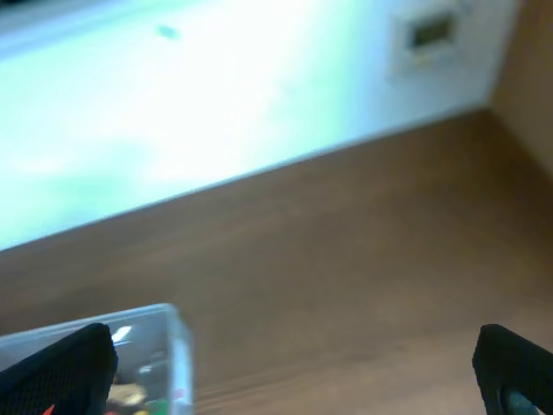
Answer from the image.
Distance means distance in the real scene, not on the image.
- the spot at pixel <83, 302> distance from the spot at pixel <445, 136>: 78.2 centimetres.
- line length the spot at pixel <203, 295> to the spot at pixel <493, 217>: 53.2 centimetres.
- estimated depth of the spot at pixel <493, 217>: 64.5 centimetres.
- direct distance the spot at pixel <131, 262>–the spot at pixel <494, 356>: 72.7 centimetres.
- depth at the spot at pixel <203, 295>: 66.2 centimetres.
